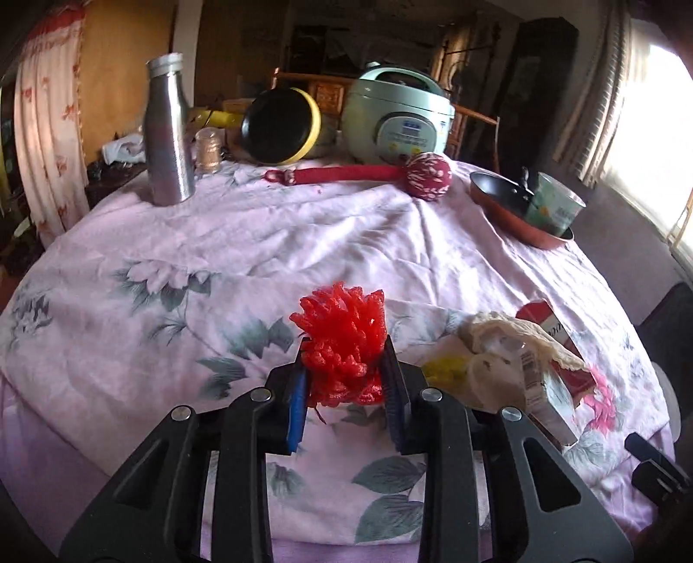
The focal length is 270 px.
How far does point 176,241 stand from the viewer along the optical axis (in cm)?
23.9

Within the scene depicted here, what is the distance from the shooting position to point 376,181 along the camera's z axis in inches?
16.06

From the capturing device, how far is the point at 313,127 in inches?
15.44

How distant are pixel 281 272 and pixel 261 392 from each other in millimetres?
163

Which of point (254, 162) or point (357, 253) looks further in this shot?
point (254, 162)

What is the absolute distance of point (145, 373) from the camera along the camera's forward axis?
0.442 feet

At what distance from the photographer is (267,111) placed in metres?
0.40

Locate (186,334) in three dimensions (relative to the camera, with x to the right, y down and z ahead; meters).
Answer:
(-0.117, 0.042, 0.166)

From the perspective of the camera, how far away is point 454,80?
6.314 ft

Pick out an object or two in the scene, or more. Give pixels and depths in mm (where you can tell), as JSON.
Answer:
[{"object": "floral cloth", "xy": [433, 268], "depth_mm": 264}, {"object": "tabletop", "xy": [260, 243], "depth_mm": 259}, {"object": "red foam net", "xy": [342, 342]}]

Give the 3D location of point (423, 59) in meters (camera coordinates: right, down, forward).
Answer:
(1.343, -3.798, 3.338)

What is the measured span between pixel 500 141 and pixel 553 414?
6.466 ft

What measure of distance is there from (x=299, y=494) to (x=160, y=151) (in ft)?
1.25

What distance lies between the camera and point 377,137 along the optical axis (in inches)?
16.02

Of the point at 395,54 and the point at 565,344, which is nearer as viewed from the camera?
the point at 565,344

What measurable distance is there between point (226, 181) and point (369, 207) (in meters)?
0.22

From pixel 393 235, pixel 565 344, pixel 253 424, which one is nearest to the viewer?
pixel 253 424

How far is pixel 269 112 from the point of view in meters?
0.40
